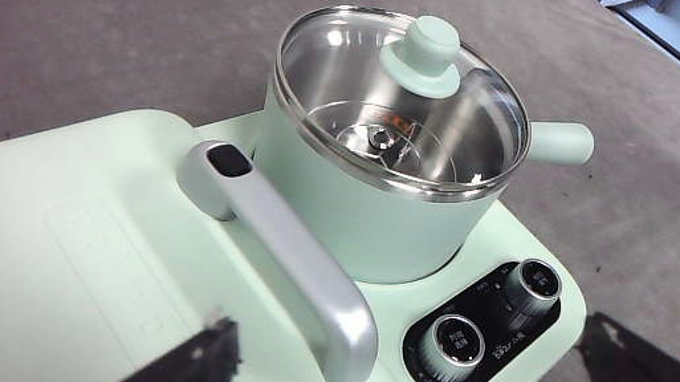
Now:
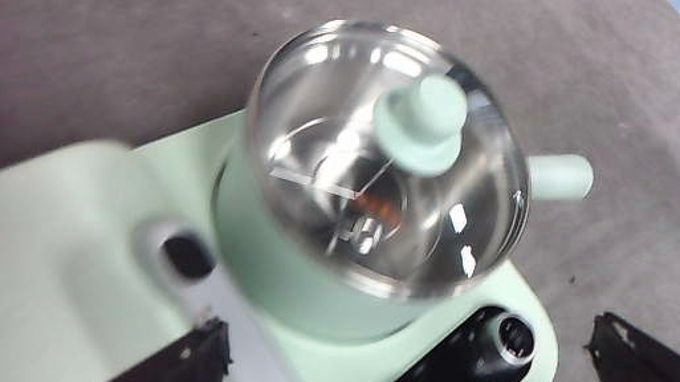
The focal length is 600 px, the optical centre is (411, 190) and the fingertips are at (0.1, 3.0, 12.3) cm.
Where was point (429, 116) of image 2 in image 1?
[427, 42]
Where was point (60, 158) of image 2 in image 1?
[119, 118]
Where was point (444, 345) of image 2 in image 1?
[472, 291]
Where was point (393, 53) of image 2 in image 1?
[393, 34]
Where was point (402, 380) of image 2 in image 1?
[433, 313]
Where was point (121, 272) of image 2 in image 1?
[172, 193]
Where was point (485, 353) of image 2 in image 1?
[513, 297]
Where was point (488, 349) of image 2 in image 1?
[515, 294]
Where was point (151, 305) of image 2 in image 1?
[199, 219]
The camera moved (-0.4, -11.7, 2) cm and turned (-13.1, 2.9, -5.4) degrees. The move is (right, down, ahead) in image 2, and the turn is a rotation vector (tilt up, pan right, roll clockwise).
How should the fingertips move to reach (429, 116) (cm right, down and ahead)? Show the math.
Match in image 1: (427, 42)
Lens distortion: small
With the camera's turn undone = (427, 42) rotated by (13.1, -2.9, 5.4) degrees = (419, -114)
Parallax in y = -114 - 116 = -230 px
Pixels from centre = -114 - 190 = -304 px
Depth = (focal length × move down - pixels from centre × move ahead) / parallax = (600 × (-11.7) - (-304) × 2) / (-230) = (-7020 - (-608)) / (-230) = -6412 / (-230) = 27.9 cm
Right of the camera = (x - centre x) × depth / focal length = (429 - 411) × 27.9 / 600 = 0.8 cm
Down from the camera = (y - centre y) × depth / focal length = (116 - 190) × 27.9 / 600 = -3.4 cm
From the fingertips = (right, down, depth) - fingertips = (0.8, -3.4, 27.9) - (0.1, 3.0, 12.3) = (0.7, -6.4, 15.6) cm
Between the fingers? no
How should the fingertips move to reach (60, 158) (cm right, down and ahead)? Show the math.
Match in image 1: (119, 118)
Lens distortion: small
With the camera's turn undone = (119, 118) rotated by (13.1, -2.9, 5.4) degrees = (76, -64)
Parallax in y = -64 - 158 = -222 px
Pixels from centre = -64 - 190 = -254 px
Depth = (focal length × move down - pixels from centre × move ahead) / parallax = (600 × (-11.7) - (-254) × 2) / (-222) = (-7020 - (-508)) / (-222) = -6512 / (-222) = 29.3 cm
Right of the camera ≈ -17.0 cm
Down from the camera ≈ -1.5 cm
From the fingertips = (right, down, depth) - fingertips = (-17.0, -1.5, 29.3) - (0.1, 3.0, 12.3) = (-17.1, -4.5, 17.0) cm
Between the fingers? no
